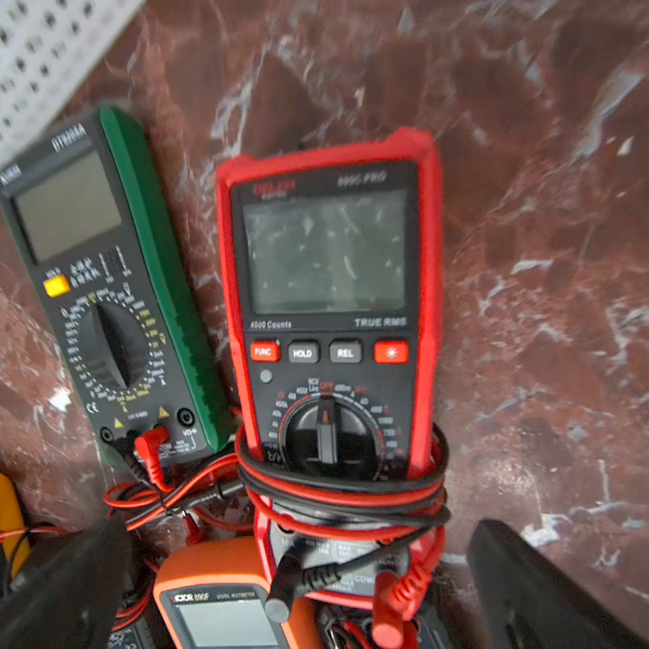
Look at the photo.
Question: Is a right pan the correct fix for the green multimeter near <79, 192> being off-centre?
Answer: No

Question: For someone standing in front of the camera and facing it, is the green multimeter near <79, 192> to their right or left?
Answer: Right

